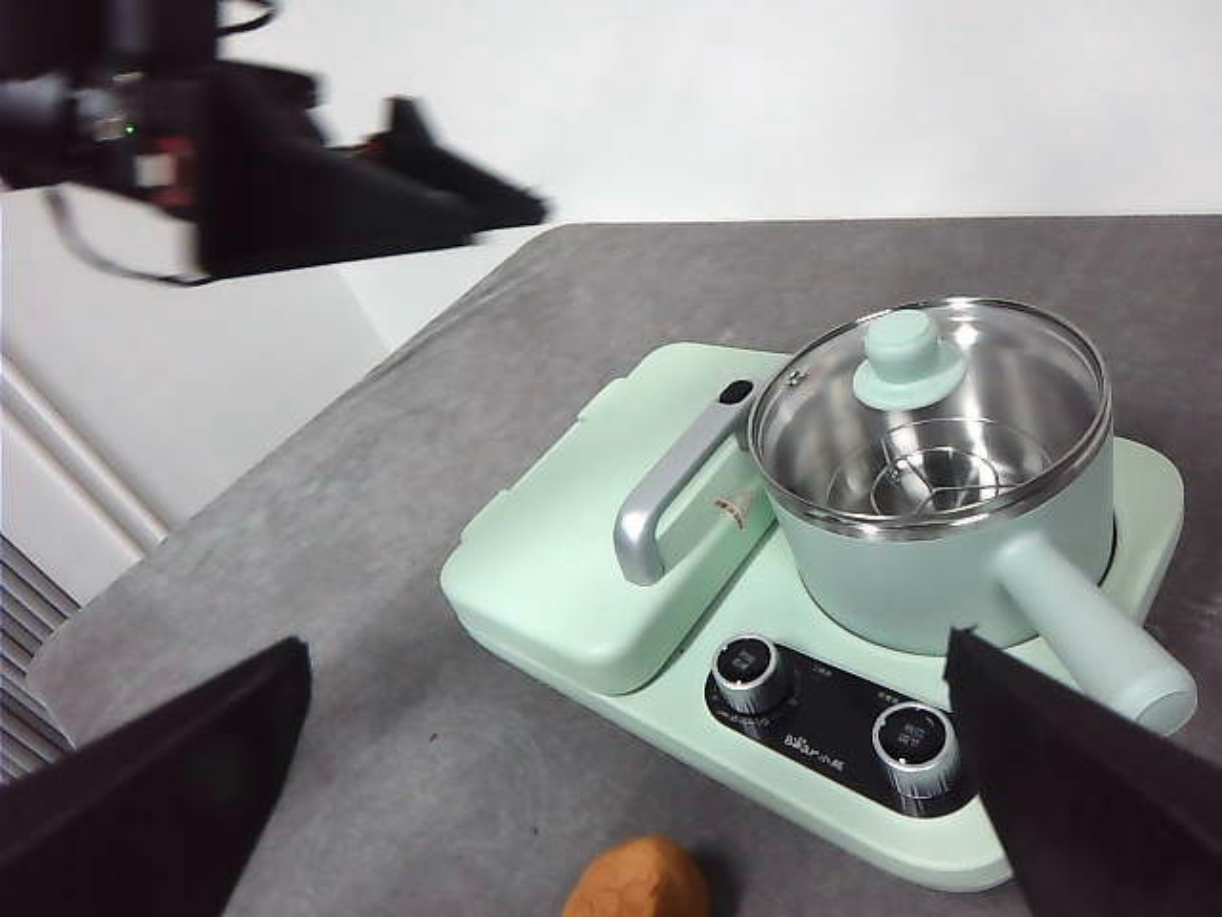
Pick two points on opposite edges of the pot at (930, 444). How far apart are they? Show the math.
True span ≈ 17.5 cm
Opposite edges: (897, 648), (995, 301)
Span in pixels = √((995 - 897)² + (648 - 301)²) = 361 px
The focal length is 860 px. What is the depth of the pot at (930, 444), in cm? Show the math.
Depth = focal length × true span / span in pixels = 860 × 17.5 / 361 = 41.7 cm
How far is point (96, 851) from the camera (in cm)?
8.0
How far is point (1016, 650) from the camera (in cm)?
38.4
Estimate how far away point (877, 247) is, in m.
0.80
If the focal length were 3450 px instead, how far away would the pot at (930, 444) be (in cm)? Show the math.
Depth = focal length × true span / span in pixels = 3450 × 17.5 / 361 = 167.2 cm
